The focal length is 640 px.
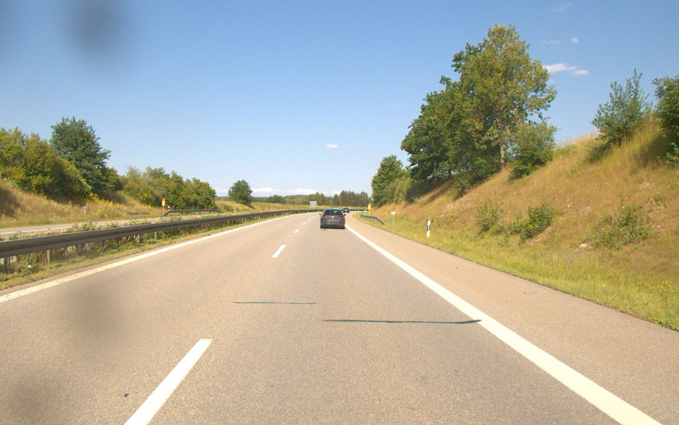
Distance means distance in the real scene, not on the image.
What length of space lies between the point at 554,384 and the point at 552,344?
6.19 ft

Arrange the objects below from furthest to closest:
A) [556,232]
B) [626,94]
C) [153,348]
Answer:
[626,94]
[556,232]
[153,348]

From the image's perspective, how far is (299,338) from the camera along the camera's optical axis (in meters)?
7.51

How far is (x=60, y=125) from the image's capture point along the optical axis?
7148 cm

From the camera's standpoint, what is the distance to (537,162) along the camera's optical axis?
42.8 meters

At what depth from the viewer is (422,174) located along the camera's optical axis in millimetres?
78720

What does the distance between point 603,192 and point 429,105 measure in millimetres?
50253

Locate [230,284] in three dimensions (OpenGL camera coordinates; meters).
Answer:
(-2.06, -1.29, -12.14)

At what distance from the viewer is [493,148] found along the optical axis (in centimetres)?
5446

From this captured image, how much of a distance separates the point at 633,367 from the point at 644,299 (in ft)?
15.3

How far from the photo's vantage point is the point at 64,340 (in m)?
7.03

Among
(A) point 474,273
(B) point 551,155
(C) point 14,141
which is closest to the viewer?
(A) point 474,273

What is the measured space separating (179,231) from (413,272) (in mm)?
17231

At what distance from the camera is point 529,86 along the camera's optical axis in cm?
5033

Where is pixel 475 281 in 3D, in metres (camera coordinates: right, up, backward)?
(2.93, -1.40, -13.89)

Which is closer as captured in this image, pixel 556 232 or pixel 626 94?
pixel 556 232

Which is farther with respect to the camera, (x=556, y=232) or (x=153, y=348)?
(x=556, y=232)

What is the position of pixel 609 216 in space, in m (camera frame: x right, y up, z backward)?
(9.56, -0.13, -22.97)

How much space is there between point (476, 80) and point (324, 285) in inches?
1604

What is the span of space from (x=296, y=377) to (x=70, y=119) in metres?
75.1

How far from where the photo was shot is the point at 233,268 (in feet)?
49.4

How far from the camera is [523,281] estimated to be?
1397cm
